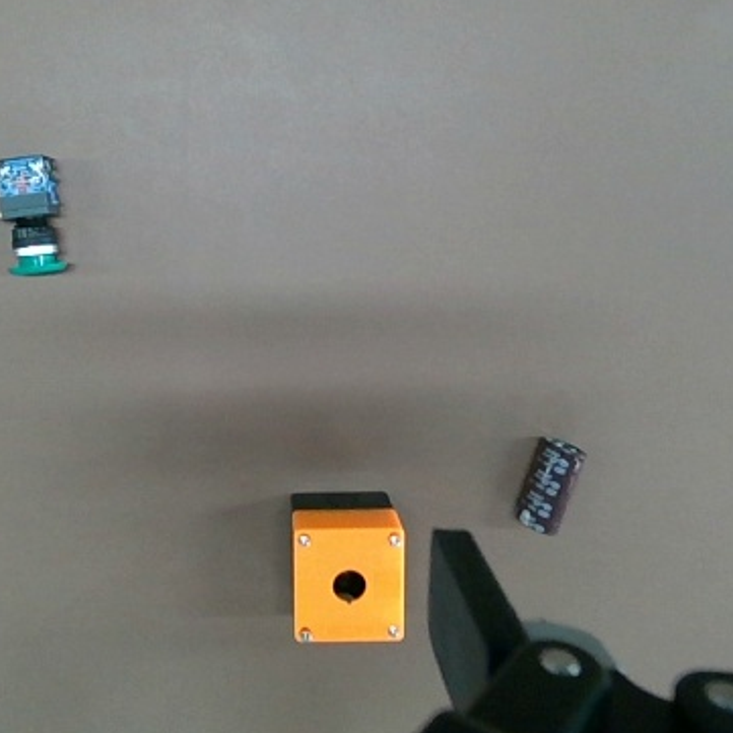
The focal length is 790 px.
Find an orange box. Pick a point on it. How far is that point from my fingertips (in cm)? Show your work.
Where the fingertips would meet: at (207, 549), depth ≈ 16.4 cm
Orange box: at (350, 569), depth ≈ 50.9 cm
Forward = object depth − fingertip depth = 50.9 − 16.4 = 34.5 cm
Right of the fingertips ≈ 7.0 cm
Down from the fingertips ≈ 13.9 cm
Distance = √(forward² + right² + down²) = √(34.5² + 7.0² + 13.9²) = 37.8 cm
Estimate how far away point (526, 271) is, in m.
0.550
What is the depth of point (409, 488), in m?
0.567
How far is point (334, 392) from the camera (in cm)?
55.9
